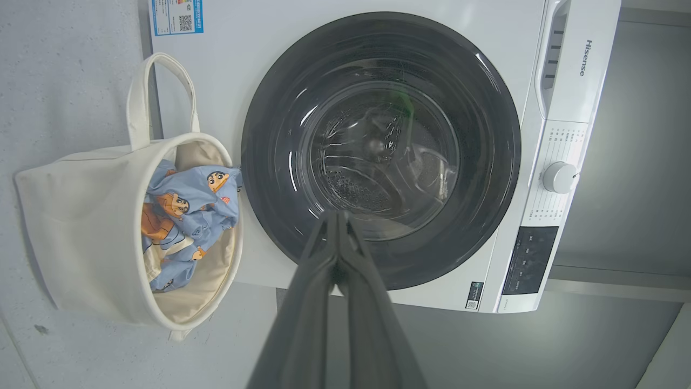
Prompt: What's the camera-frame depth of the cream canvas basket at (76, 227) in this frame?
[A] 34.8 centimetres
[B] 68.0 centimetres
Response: A

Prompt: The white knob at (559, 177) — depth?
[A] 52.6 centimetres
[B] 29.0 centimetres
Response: A

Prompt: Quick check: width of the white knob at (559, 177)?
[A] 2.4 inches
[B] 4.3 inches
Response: A

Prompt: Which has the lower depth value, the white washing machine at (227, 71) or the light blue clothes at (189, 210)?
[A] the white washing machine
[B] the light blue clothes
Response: B

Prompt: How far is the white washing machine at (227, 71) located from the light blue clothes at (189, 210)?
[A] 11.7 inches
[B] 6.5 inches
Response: A

